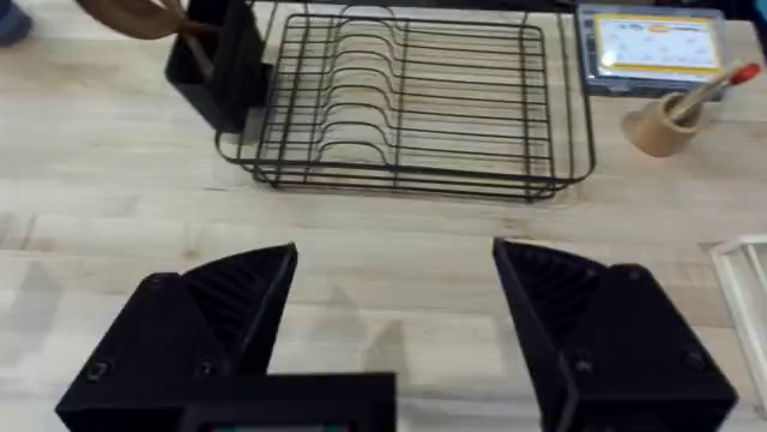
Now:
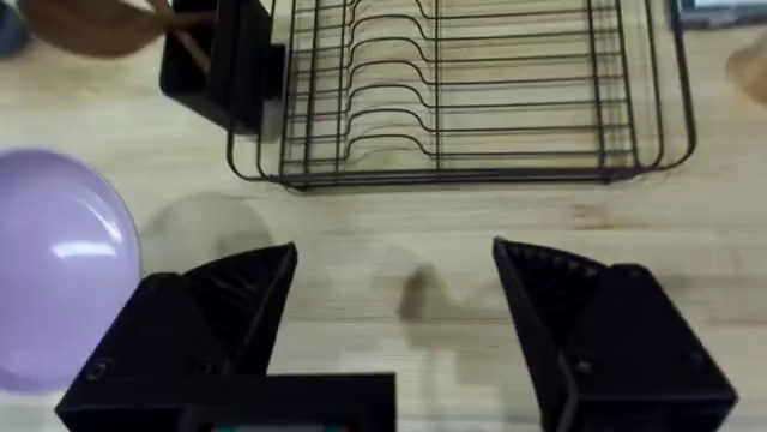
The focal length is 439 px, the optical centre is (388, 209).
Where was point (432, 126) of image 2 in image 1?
[392, 143]
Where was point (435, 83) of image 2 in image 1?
[398, 109]
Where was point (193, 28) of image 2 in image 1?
[201, 34]
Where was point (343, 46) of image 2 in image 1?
[323, 73]
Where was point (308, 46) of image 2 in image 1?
[292, 70]
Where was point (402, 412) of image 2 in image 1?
hidden
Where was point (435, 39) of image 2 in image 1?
[401, 76]
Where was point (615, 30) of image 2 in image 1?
[541, 87]
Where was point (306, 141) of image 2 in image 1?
[282, 144]
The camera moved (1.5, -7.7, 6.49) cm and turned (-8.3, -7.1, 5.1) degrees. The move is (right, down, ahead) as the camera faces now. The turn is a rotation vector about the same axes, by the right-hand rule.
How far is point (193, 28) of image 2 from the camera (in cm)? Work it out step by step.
Same point in image 1: (201, 34)
Lens distortion: small
With the camera's turn undone = (201, 34) rotated by (8.3, 7.1, -5.1) degrees = (235, -18)
Shift in y = -18 - 28 = -46 px
Pixels from centre = -18 - 209 = -227 px
Depth = (focal length * move down - pixels from centre * move ahead) / shift = (439 * (-7.7) - (-227) * 6.49) / (-46) = (-3380.3 - (-1473.23)) / (-46) = -1907.07 / (-46) = 41.5 cm
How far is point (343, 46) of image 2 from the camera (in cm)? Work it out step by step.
Same point in image 1: (323, 73)
Lens distortion: small
With the camera's turn undone = (323, 73) rotated by (8.3, 7.1, -5.1) degrees = (361, 6)
Shift in y = 6 - 46 = -40 px
Pixels from centre = 6 - 209 = -203 px
Depth = (focal length * move down - pixels from centre * move ahead) / shift = (439 * (-7.7) - (-203) * 6.49) / (-40) = (-3380.3 - (-1317.47)) / (-40) = -2062.83 / (-40) = 51.6 cm
